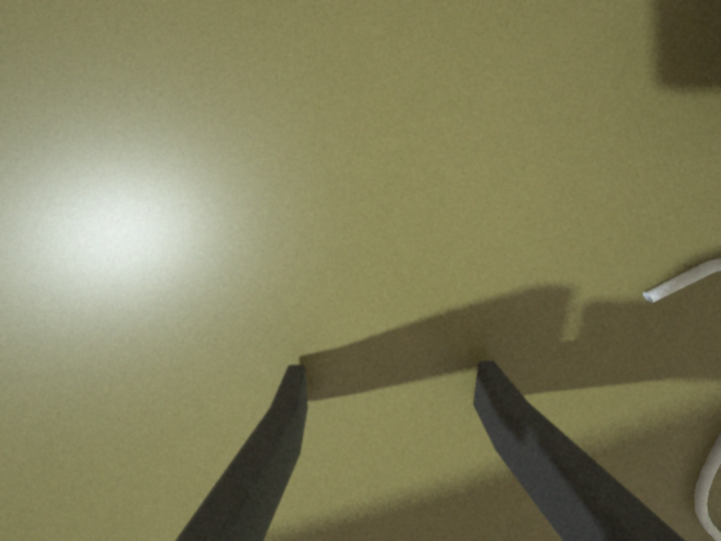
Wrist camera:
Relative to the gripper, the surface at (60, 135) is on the left.
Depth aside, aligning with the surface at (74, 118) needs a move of 93 mm left and 89 mm up.
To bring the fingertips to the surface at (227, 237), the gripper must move 54 mm left, 54 mm up and 5 mm forward.
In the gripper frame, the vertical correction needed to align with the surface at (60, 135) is 84 mm up.
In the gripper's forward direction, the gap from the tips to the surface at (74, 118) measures 6 mm.
